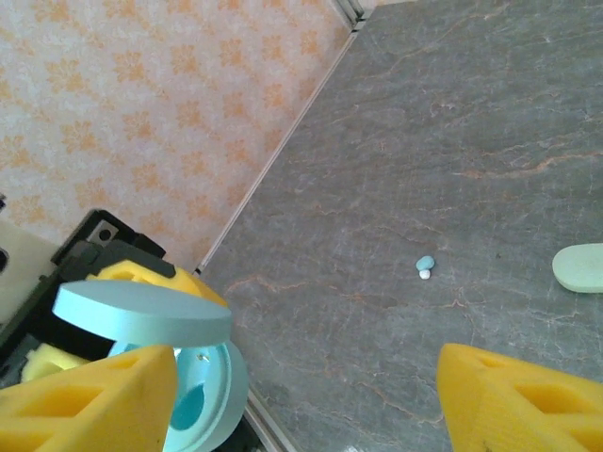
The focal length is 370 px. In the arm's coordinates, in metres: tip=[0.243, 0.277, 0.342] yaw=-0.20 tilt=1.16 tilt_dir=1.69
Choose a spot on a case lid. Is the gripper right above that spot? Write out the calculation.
Case lid: at (124, 311)
Going straight down, the gripper lands at: (535, 439)
Offset right in the image ≈ -0.034 m
Offset up in the image ≈ 0.011 m
Image right, in the arm's axes = (cos(yaw), sin(yaw)) = (cos(-0.20), sin(-0.20)) = (0.980, -0.199)
Image up, in the arm's axes = (-sin(yaw), cos(yaw)) = (0.199, 0.980)
Move = offset right × image right + offset up × image up = -0.034 × (0.980, -0.199) + 0.011 × (0.199, 0.980) = (-0.031, 0.018) m
Target = tip + move = (0.243, 0.277) + (-0.031, 0.018) = (0.212, 0.295) m
Length of the move = √((-0.031)² + 0.018²) = 0.036 m
Lined up (within 0.02 m)? 0.036 ≥ 0.02, so no
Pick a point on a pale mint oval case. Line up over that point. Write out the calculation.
Pale mint oval case: at (578, 263)
Going straight down, the gripper lands at: (535, 439)
Offset right in the image ≈ 0.082 m
Offset up in the image ≈ 0.131 m
Image right, in the arm's axes = (cos(yaw), sin(yaw)) = (cos(-0.20), sin(-0.20)) = (0.980, -0.199)
Image up, in the arm's axes = (-sin(yaw), cos(yaw)) = (0.199, 0.980)
Move = offset right × image right + offset up × image up = 0.082 × (0.980, -0.199) + 0.131 × (0.199, 0.980) = (0.106, 0.112) m
Target = tip + move = (0.243, 0.277) + (0.106, 0.112) = (0.349, 0.389) m
Length of the move = √(0.106² + 0.112²) = 0.154 m
Lined up already (within 0.02 m)? 0.154 ≥ 0.02, so no
